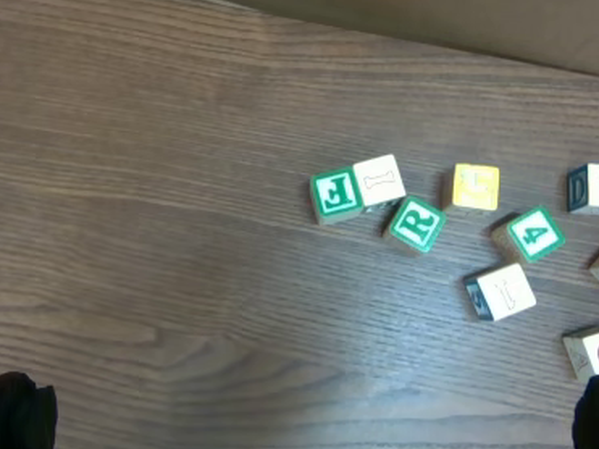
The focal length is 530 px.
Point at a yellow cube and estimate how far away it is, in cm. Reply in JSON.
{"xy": [472, 184], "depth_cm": 35.6}
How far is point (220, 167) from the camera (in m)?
0.393
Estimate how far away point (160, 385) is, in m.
0.363
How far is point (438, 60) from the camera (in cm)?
40.7
